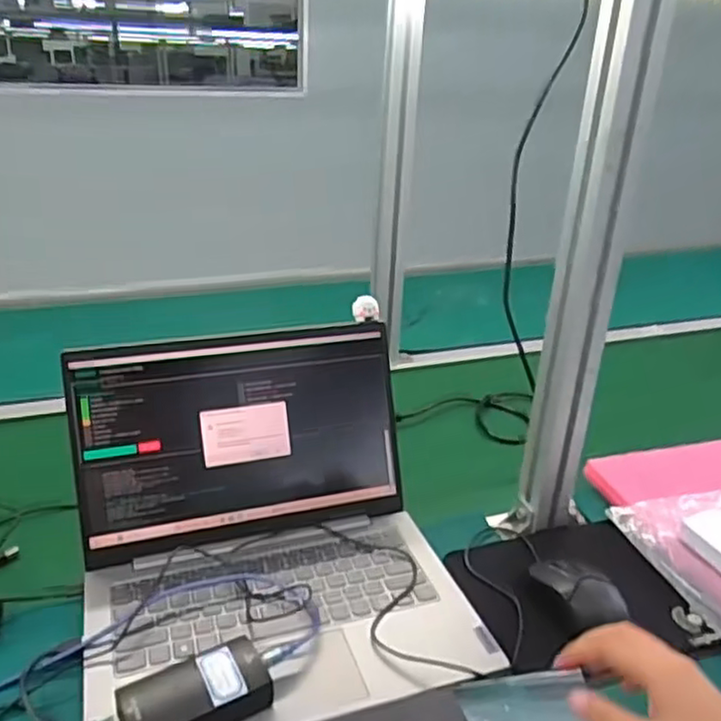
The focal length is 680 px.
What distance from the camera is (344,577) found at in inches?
25.46

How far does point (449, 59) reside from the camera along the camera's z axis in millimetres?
918

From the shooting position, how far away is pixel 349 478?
1.044 m

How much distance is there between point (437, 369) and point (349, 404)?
191 millimetres

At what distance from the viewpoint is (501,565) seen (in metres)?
0.678

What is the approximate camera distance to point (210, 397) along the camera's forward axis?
3.126ft

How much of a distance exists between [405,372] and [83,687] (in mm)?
740

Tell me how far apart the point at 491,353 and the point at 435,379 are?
0.332 ft

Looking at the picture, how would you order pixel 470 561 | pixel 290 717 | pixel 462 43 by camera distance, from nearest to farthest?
pixel 290 717, pixel 470 561, pixel 462 43

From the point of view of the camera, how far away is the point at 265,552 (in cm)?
66.1

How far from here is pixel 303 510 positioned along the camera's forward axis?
28.88 inches

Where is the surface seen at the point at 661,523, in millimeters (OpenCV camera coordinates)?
(316, 172, 721)

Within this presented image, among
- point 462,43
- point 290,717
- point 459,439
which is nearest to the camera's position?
point 290,717

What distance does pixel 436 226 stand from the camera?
1017 millimetres

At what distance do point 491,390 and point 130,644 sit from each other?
66.8cm

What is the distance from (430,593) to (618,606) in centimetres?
16.7

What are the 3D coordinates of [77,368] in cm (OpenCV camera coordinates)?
(-26.6, 0.7, 63.9)

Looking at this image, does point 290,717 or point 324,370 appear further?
point 324,370

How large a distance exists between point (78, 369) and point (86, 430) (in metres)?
0.057

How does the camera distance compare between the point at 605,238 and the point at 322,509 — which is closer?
the point at 605,238

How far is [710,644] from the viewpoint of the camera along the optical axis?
609 mm

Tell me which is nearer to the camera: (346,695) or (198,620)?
(346,695)

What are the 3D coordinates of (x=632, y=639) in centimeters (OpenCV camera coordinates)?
(18.0, 18.5, 45.5)
